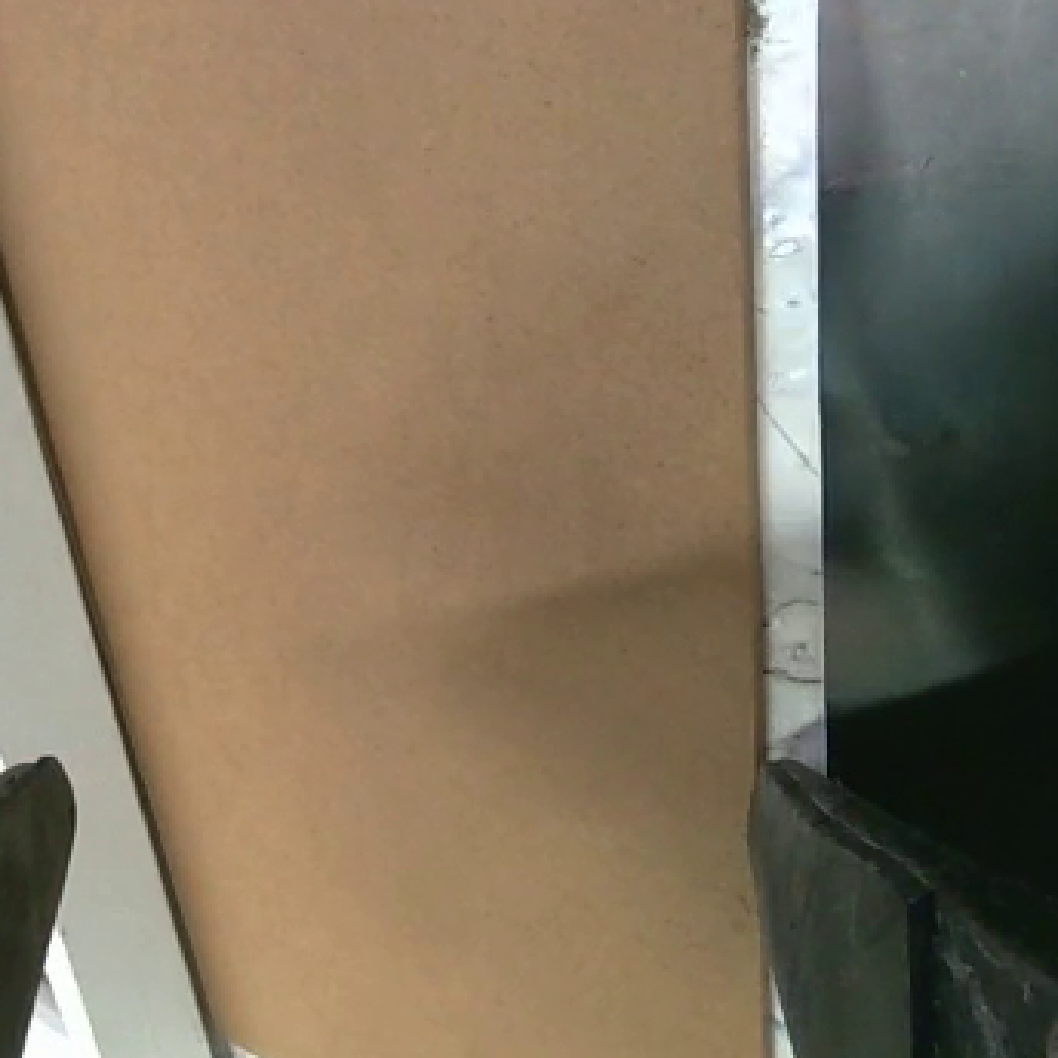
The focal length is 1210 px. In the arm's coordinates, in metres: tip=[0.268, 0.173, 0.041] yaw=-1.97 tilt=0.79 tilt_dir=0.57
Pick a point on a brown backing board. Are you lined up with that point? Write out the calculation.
Brown backing board: pixel (364, 179)
Going straight down, the gripper lands at: (541, 702)
Error right in the image ≈ -0.026 m
Error up in the image ≈ 0.067 m
Image right, in the arm's axes = (cos(yaw), sin(yaw)) = (cos(-1.97), sin(-1.97)) = (-0.389, -0.921)
Image up, in the arm's axes = (-sin(yaw), cos(yaw)) = (0.921, -0.389)
Move = error right × image right + error up × image up = -0.026 × (-0.389, -0.921) + 0.067 × (0.921, -0.389) = (0.072, -0.002) m
New position = tip + move = (0.268, 0.173) + (0.072, -0.002) = (0.340, 0.171) m
Distance to move = √(0.072² + (-0.002)²) = 0.072 m
Lined up (within 0.02 m)? 0.072 ≥ 0.02, so no
